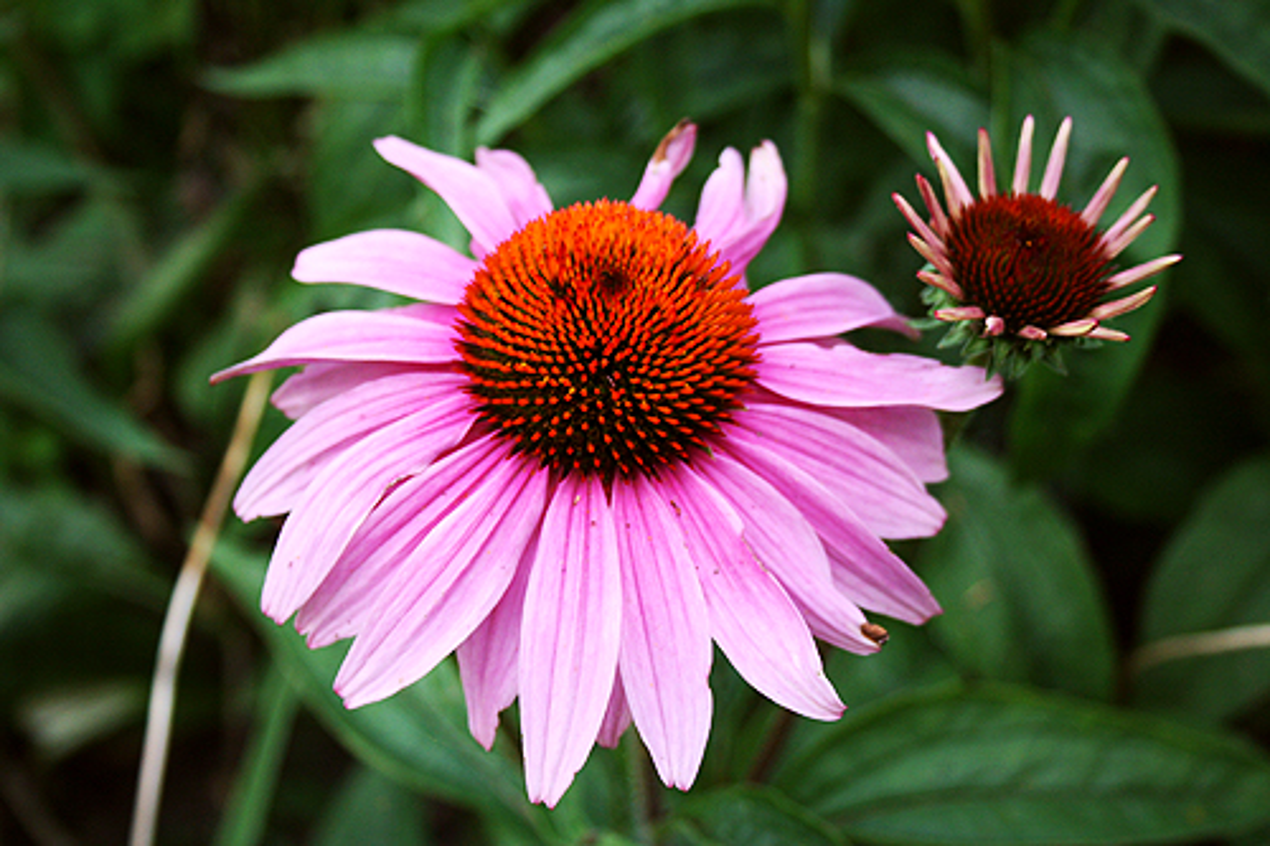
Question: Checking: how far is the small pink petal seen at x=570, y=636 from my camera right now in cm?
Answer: 15.7 centimeters

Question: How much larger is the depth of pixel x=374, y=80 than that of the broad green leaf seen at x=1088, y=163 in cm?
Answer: 5.7 centimeters

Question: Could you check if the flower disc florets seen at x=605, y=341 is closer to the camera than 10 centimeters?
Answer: No

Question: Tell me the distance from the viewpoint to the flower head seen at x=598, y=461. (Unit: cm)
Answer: 17.0 centimeters

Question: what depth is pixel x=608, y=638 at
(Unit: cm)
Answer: 15.7 centimeters

